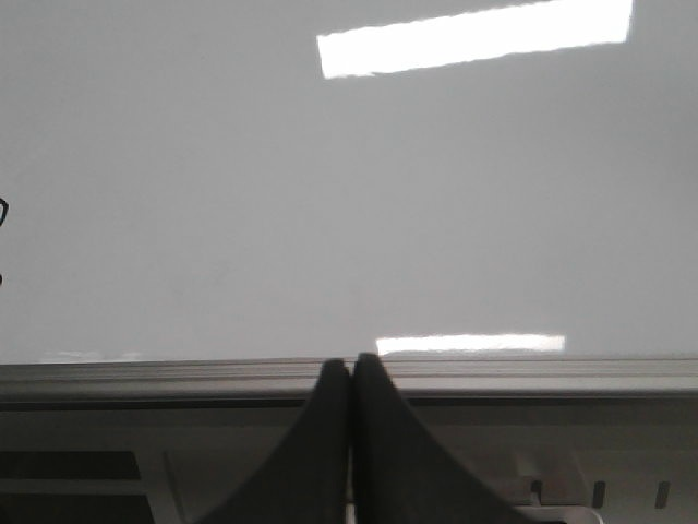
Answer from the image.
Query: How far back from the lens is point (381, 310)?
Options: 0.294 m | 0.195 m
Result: 0.294 m
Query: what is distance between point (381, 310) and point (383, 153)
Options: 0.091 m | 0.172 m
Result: 0.091 m
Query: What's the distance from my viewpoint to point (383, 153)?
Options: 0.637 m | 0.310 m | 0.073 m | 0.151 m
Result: 0.310 m
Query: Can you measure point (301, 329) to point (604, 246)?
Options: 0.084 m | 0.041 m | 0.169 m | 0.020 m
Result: 0.169 m
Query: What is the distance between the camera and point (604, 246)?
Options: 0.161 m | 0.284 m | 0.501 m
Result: 0.284 m
